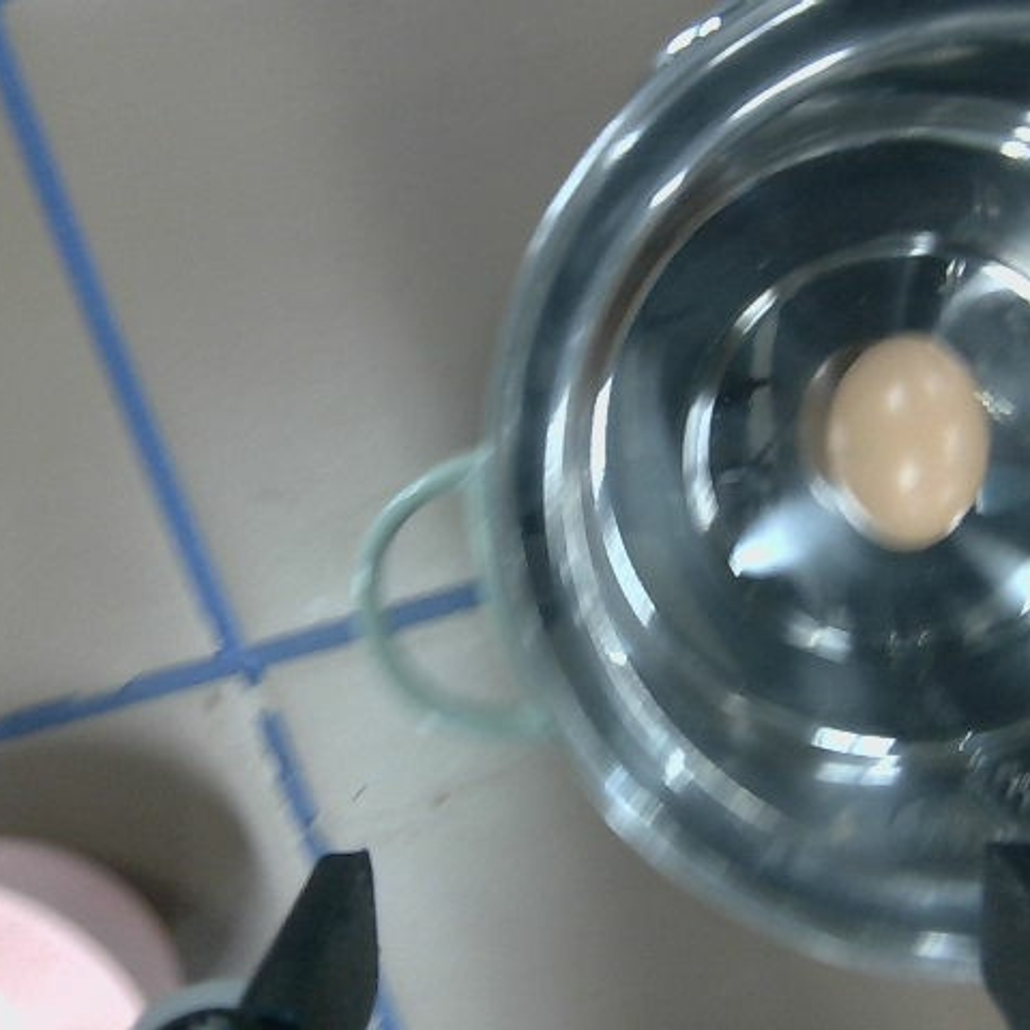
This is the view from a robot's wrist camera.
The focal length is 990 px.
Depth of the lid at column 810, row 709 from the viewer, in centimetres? 30.3 centimetres
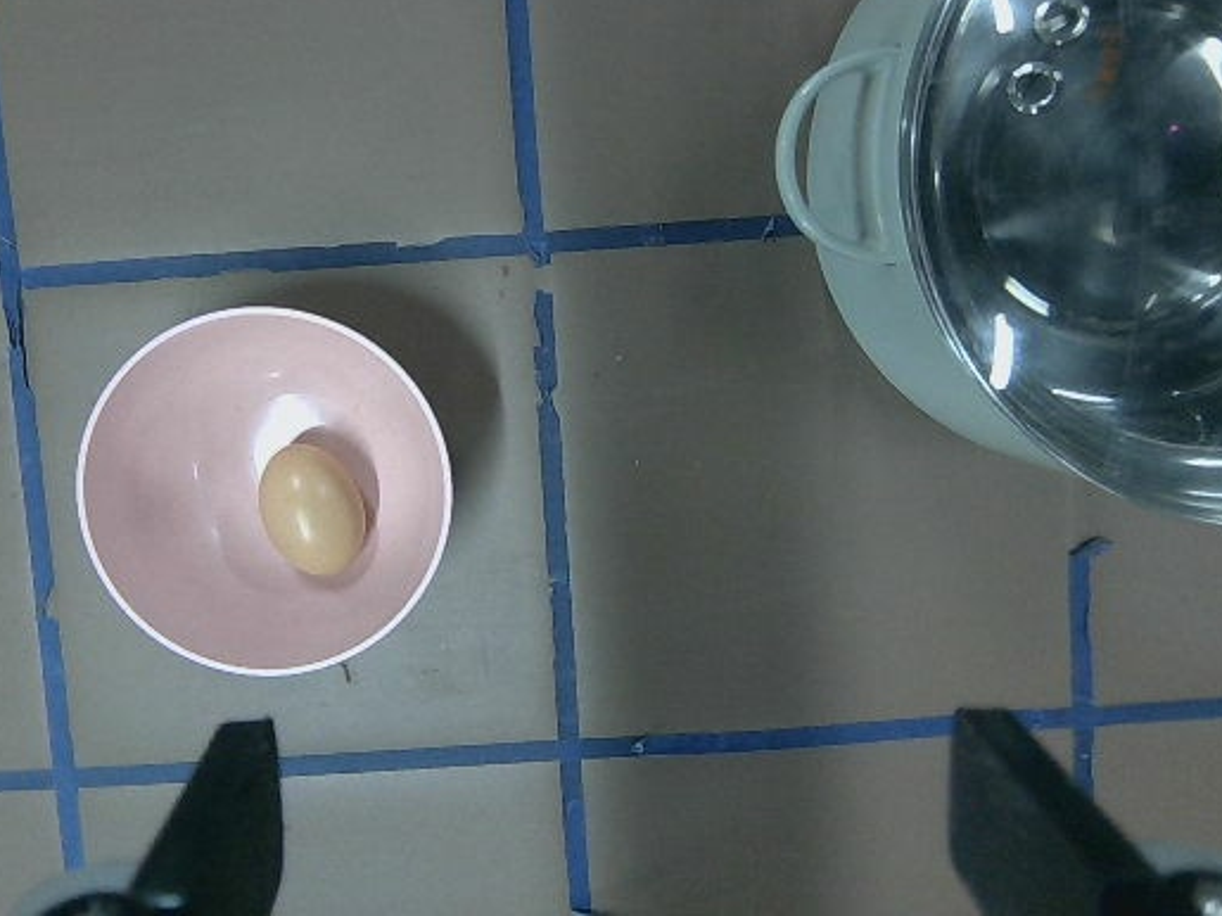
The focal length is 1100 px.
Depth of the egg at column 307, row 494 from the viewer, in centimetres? 47.0 centimetres
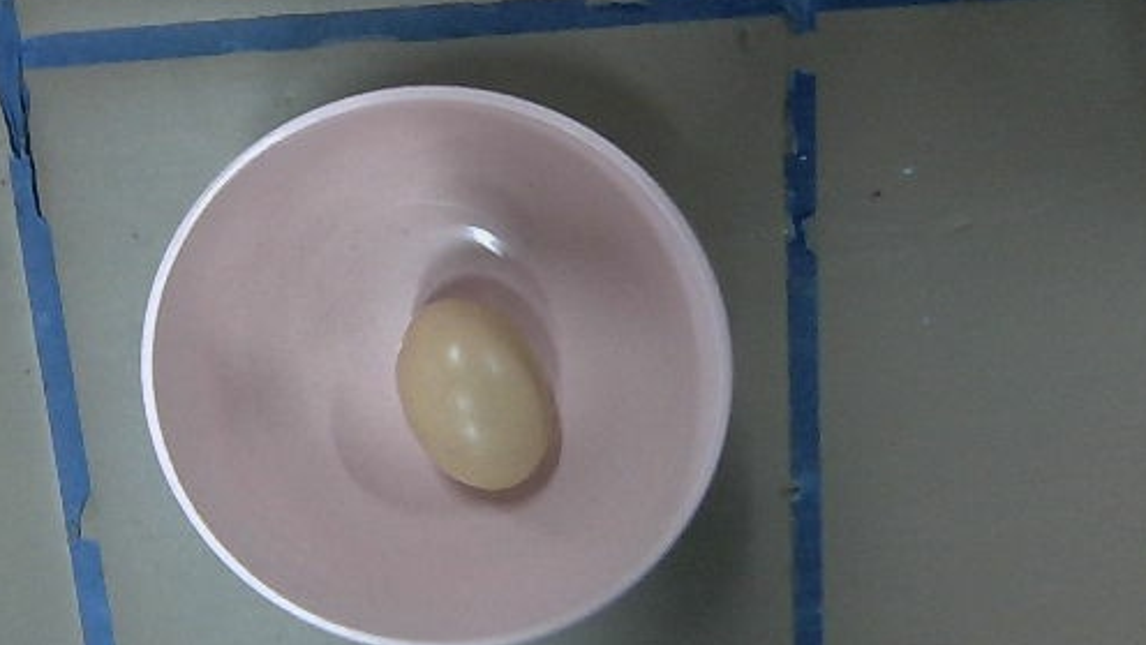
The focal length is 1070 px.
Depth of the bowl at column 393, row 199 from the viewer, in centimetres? 32.2 centimetres
